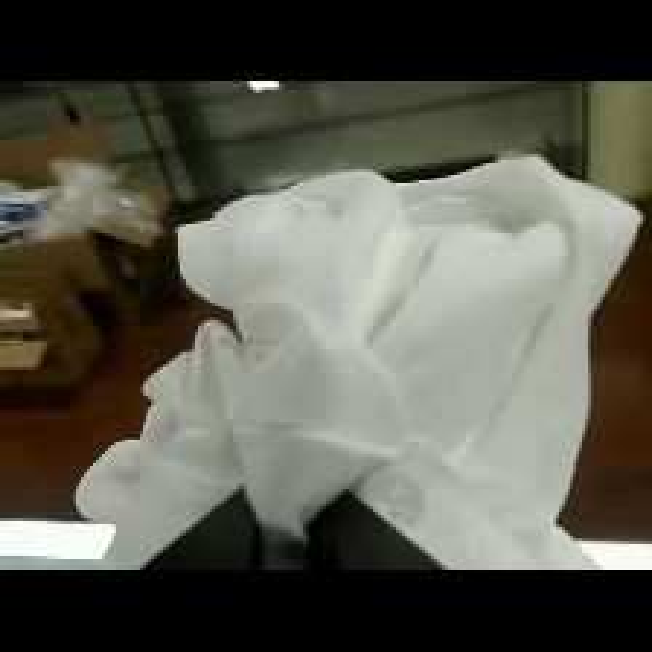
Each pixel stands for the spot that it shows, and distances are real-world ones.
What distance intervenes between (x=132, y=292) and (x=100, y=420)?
508 millimetres

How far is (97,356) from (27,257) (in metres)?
0.354

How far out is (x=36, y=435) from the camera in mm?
1835

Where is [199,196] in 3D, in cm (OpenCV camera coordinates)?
(-33.0, -65.8, 263.7)

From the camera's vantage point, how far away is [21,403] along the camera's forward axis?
1.959m

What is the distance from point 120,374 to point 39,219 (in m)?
0.543

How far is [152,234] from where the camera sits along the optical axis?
2.103 meters

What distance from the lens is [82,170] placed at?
2.229m

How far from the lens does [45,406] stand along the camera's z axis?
1923mm

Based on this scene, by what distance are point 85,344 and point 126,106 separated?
96.2 cm

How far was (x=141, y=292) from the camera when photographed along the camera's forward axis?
221.2 cm

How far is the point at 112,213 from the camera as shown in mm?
2055

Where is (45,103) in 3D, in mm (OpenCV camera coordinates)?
(-862, -943, 2430)

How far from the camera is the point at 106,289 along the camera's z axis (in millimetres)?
2027

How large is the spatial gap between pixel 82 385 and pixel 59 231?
0.457 metres

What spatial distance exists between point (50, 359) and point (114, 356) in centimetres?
18.6

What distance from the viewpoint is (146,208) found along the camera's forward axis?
2.139 meters

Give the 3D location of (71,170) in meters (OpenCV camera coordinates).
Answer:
(-0.710, -0.647, 2.244)
